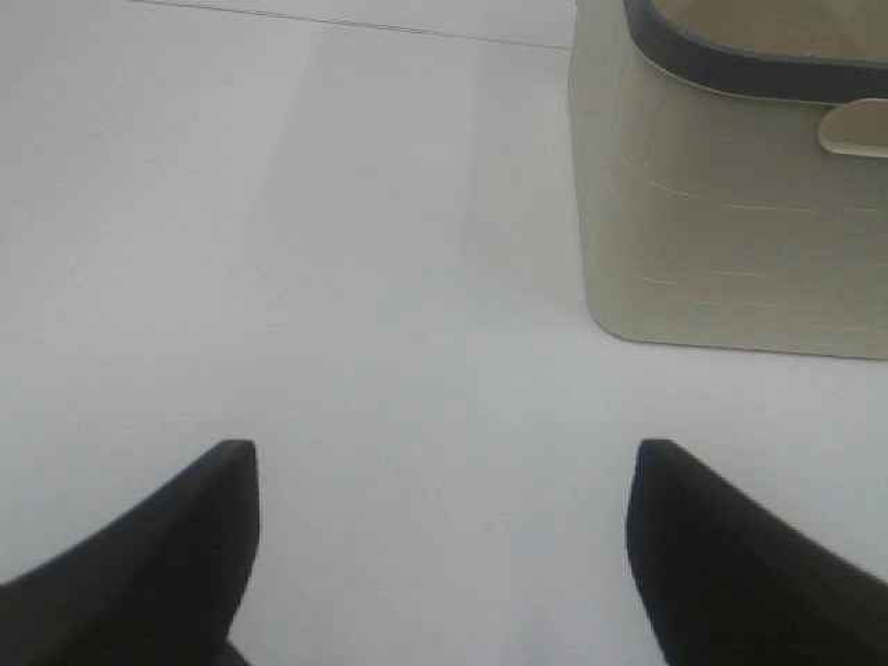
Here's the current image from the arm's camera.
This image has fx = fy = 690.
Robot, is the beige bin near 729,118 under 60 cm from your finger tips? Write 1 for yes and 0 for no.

1

